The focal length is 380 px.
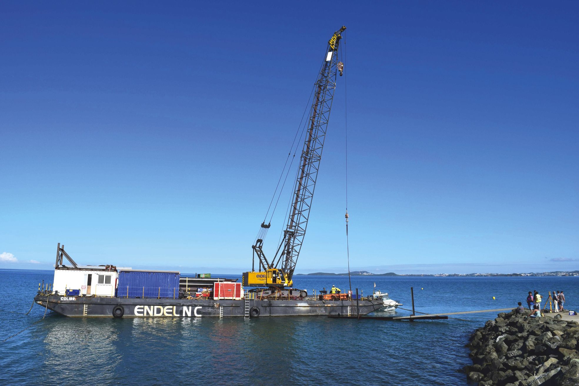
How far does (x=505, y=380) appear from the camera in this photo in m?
25.6

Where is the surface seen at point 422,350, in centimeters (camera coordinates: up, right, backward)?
(-1613, 1364, -3856)

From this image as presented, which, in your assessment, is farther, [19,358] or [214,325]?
[214,325]

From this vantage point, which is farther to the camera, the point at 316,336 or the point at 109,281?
the point at 109,281

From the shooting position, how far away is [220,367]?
31422mm

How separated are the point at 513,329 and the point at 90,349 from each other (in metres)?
41.2

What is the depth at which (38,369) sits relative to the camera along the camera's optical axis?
98.9 ft

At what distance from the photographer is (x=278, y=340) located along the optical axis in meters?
42.5

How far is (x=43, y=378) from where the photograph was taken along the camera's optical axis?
2808cm

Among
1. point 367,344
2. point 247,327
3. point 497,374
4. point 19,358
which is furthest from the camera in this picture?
point 247,327

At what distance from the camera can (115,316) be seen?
2062 inches

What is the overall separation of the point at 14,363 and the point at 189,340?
1539 cm

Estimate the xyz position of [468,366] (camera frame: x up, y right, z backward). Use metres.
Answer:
(-14.17, 14.63, -30.83)

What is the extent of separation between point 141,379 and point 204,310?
27.4m

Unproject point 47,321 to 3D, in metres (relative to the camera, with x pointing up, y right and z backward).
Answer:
(-17.28, -32.66, -50.78)

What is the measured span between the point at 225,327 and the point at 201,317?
7.38m

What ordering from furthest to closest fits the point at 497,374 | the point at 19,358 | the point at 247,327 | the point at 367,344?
1. the point at 247,327
2. the point at 367,344
3. the point at 19,358
4. the point at 497,374

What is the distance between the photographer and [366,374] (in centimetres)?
3061

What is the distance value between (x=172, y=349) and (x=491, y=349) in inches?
1151

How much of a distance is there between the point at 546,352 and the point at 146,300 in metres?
47.4

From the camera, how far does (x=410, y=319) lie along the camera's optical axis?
5619cm

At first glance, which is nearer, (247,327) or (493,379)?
(493,379)

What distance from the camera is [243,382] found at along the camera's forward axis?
91.6 ft
